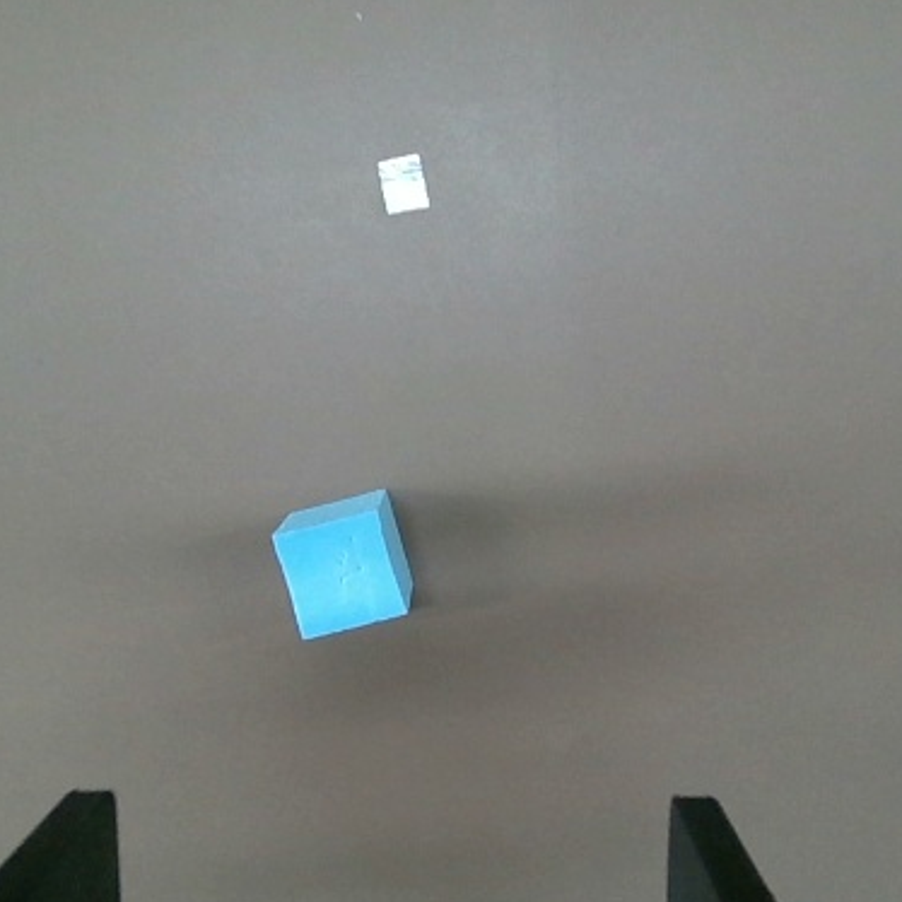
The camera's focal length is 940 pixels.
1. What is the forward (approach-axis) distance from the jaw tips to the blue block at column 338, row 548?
Estimated 349 millimeters.
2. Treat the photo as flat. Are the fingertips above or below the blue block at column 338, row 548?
In the photo, the fingertips are below the blue block at column 338, row 548.
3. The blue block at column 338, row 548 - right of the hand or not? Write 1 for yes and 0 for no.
0
